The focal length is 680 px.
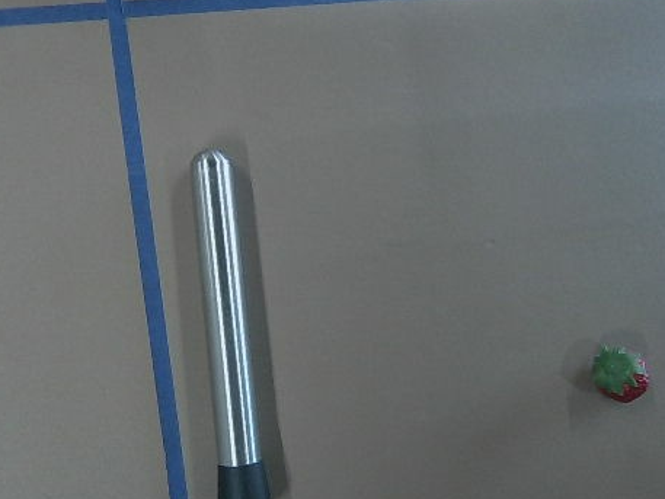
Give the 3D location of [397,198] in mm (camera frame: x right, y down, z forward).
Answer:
(39, -31, 411)

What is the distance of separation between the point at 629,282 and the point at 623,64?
0.140 metres

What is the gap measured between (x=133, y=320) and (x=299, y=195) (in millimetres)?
119

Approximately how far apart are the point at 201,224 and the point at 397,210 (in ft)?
0.388

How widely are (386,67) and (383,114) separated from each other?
28 mm

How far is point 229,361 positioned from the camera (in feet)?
1.210

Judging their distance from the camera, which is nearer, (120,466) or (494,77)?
(120,466)

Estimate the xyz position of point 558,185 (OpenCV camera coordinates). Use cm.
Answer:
(14.0, -4.0, 43.4)

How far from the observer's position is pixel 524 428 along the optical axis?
16.60 inches

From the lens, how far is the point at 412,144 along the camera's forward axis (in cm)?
41.5

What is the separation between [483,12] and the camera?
0.429 m

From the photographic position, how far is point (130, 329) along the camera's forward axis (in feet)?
1.221

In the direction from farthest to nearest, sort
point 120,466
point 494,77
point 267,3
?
1. point 494,77
2. point 267,3
3. point 120,466

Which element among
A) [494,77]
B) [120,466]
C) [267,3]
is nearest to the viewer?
[120,466]

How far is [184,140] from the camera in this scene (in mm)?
384

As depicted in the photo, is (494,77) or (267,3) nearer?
(267,3)

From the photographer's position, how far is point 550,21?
17.28 inches

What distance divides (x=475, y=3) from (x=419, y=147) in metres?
0.098

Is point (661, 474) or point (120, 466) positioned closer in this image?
point (120, 466)

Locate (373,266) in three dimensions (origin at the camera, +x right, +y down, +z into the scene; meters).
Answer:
(0.024, 0.010, 0.406)

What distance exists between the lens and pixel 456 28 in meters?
0.425

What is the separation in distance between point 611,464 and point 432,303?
155mm

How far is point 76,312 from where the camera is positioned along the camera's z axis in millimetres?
366
